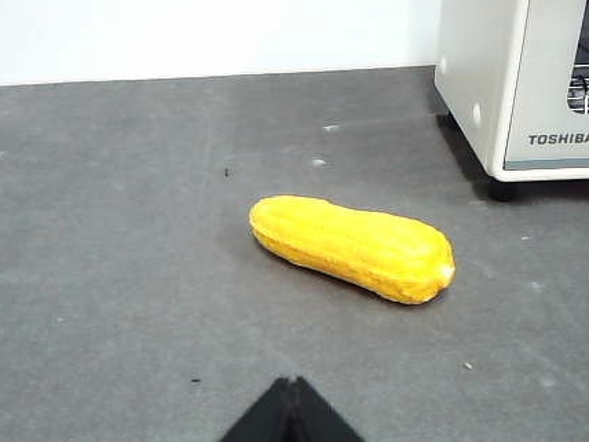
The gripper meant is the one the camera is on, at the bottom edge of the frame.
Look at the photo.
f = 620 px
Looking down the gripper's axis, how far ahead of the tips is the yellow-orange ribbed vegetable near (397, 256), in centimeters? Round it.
20 centimeters

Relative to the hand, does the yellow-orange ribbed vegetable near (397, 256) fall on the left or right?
right

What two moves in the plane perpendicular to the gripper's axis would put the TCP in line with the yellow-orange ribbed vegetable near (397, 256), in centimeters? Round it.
right 6 centimeters, then down 4 centimeters

